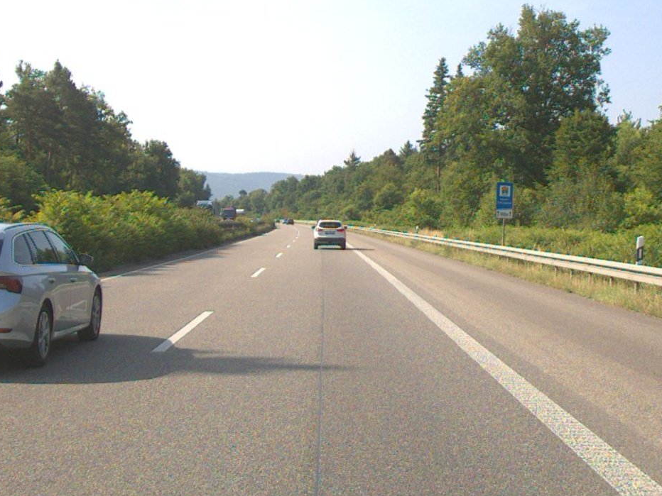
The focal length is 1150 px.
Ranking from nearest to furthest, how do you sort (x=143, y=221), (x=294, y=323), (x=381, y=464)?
(x=381, y=464)
(x=294, y=323)
(x=143, y=221)

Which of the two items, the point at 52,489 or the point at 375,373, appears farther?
the point at 375,373

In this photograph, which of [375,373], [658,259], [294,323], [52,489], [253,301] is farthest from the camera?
[658,259]

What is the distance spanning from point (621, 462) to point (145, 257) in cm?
3415

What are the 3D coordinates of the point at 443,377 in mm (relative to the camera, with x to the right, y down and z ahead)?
(1117, 1224, 11364)

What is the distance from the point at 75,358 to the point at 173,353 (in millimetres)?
1100

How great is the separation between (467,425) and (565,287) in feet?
61.7

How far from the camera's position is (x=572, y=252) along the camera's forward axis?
105ft

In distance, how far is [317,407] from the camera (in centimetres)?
938

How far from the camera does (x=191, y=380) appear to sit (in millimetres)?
11031

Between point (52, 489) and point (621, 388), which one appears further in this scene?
point (621, 388)

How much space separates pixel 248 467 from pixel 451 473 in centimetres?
126

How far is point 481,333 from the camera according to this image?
15798 millimetres

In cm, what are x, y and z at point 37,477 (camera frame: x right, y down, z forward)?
(-175, 131, 693)

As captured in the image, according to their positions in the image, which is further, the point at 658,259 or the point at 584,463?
the point at 658,259

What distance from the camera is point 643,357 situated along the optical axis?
13.2 meters

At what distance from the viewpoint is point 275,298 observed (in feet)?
74.1

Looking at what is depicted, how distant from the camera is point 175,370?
11.7 metres

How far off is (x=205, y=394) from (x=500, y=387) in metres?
2.75

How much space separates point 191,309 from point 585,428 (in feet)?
37.9

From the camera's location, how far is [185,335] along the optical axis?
15373mm

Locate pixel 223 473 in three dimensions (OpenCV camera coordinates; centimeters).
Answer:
(-65, 130, 697)

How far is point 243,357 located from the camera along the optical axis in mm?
12908
